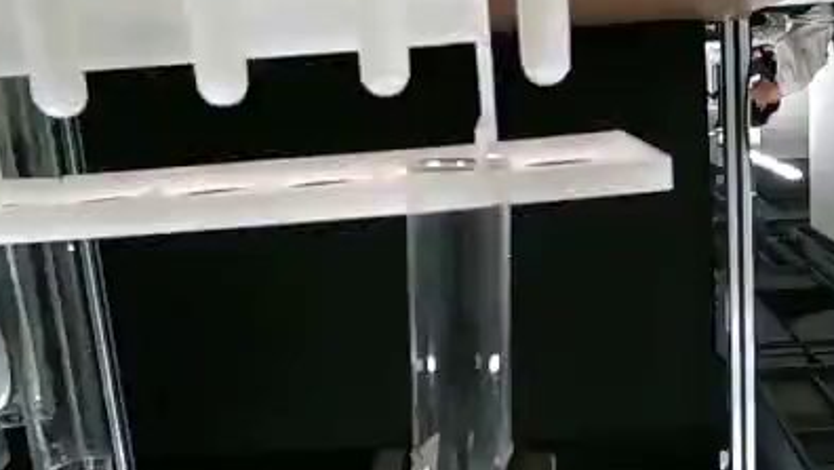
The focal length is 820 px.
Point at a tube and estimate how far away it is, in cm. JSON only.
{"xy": [458, 249], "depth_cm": 14.3}
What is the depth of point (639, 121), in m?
1.39
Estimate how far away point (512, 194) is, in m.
0.16
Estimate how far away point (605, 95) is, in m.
1.39
